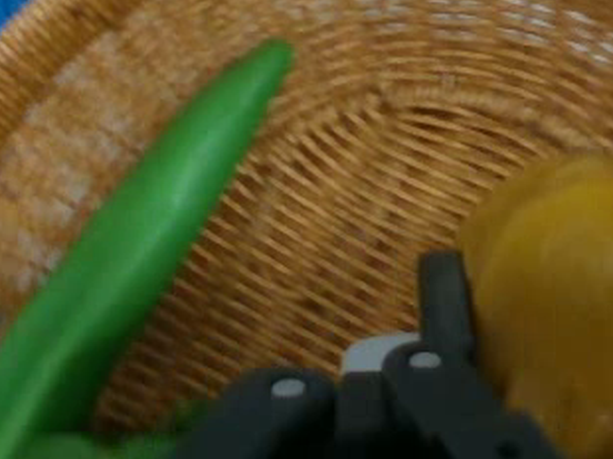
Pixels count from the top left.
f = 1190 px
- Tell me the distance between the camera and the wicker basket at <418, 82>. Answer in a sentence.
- The z-distance from the camera to the wicker basket at <418, 82> is 0.362 metres.
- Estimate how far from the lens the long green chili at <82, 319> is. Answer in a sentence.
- The z-distance from the camera to the long green chili at <82, 319> is 0.344 metres.
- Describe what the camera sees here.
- The camera looks down into a woven brown basket holding a long, smooth green chili on the left and a rounded yellow-brown item on the right. Dark gripper parts reach in from the bottom edge, and a bit of blue shows in the top left corner. The picture is somewhat blurry.
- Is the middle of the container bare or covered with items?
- The middle is mostly bare, with the weave showing.
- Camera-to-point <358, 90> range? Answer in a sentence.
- From the lens, point <358, 90> is about 0.367 metres away.
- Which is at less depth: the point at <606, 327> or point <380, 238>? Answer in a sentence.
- Measured from the camera, the closer of the point at <606, 327> and point <380, 238> is the point at <606, 327>.
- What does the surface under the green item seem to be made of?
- It seems to be made of woven wicker or a similar plant fibre.
